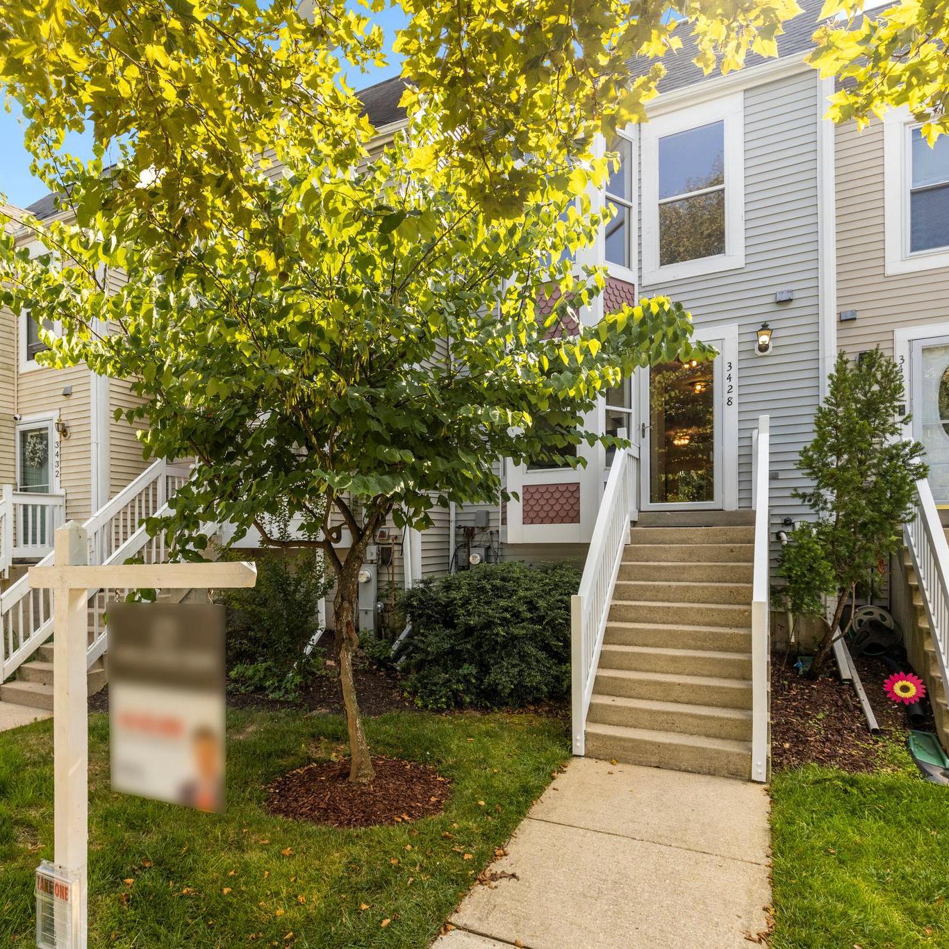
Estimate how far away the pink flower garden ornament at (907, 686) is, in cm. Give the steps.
Edges: (883, 687), (925, 687)
True size ≈ 34.3 cm
Size in pixels = 925 - 883 = 42 px
Focal length ≈ 660 px
Depth = focal length * true size / size in pixels = 660 * 34.3 / 42 = 539.0 cm
